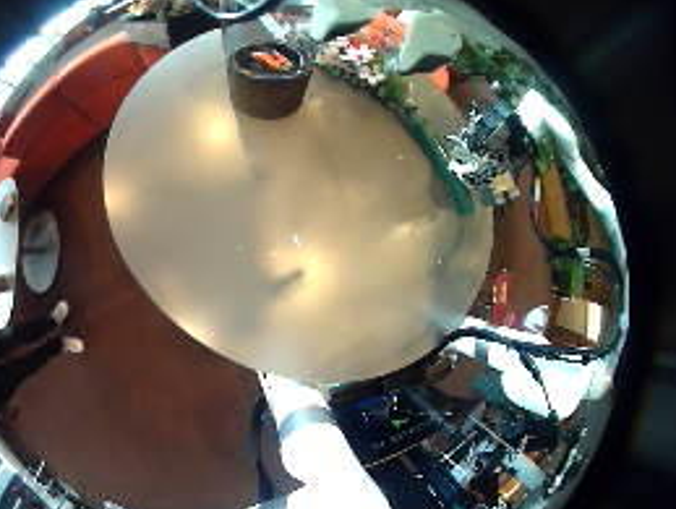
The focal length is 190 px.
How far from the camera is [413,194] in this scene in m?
0.384

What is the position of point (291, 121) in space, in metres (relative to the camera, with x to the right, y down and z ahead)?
(-0.064, -0.229, 0.300)

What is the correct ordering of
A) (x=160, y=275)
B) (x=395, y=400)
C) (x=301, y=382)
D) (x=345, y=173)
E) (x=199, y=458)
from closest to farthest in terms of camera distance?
(x=160, y=275), (x=301, y=382), (x=345, y=173), (x=395, y=400), (x=199, y=458)

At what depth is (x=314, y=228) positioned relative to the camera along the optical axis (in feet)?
0.990

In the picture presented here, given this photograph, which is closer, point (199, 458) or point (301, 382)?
point (301, 382)

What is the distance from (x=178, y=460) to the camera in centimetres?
48.3

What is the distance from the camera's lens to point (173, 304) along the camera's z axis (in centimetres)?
20.8

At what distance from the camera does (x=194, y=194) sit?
0.232 m

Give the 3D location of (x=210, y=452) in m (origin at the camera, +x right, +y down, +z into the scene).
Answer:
(-0.743, 1.267, 0.638)

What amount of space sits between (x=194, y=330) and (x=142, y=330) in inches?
44.11

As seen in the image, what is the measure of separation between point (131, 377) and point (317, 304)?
4.752ft

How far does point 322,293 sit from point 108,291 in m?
1.420

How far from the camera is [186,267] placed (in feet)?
0.725

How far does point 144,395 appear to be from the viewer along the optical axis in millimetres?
613

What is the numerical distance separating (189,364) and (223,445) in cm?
64.6

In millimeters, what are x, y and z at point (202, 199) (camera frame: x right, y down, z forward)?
(-186, -89, 237)

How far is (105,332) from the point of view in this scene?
58.9cm

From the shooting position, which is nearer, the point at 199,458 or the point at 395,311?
the point at 395,311

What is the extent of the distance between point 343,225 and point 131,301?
1322 millimetres

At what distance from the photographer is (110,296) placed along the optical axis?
656mm

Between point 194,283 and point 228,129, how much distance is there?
0.250 metres

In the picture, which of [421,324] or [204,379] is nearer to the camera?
[421,324]

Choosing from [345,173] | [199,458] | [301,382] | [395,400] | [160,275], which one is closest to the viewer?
[160,275]
